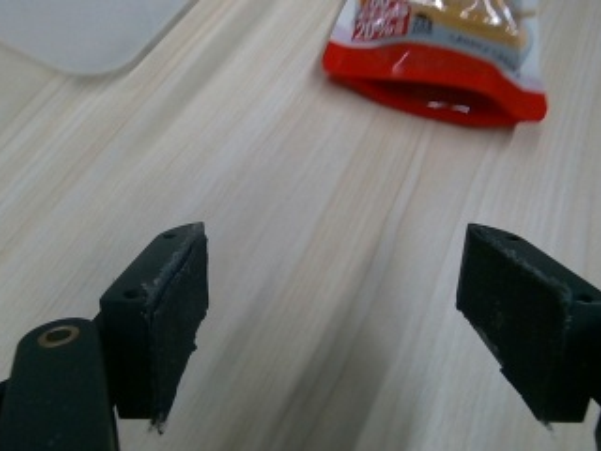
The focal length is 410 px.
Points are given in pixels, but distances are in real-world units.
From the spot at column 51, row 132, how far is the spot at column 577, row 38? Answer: 24.3 centimetres
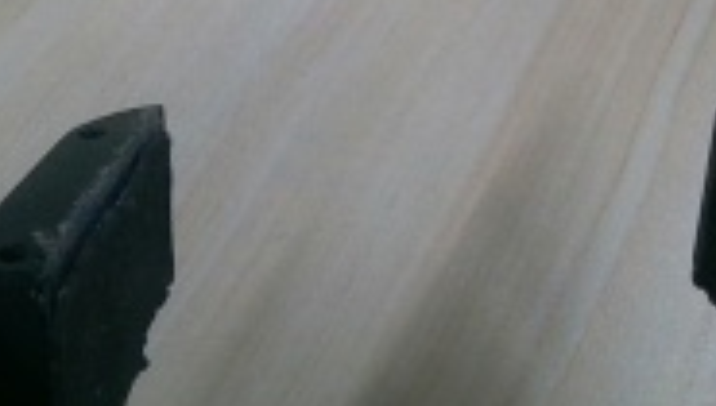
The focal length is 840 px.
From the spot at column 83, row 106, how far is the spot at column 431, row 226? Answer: 6.2 centimetres
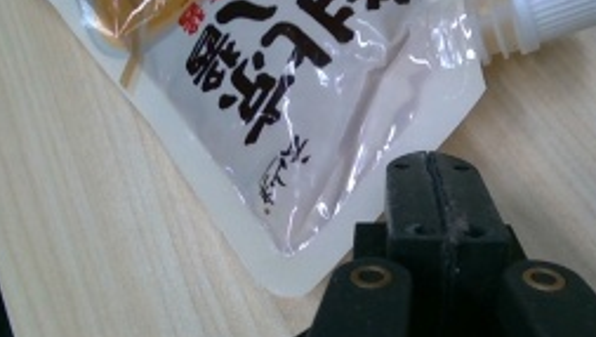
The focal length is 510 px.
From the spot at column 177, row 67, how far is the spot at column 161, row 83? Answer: 0.9 centimetres
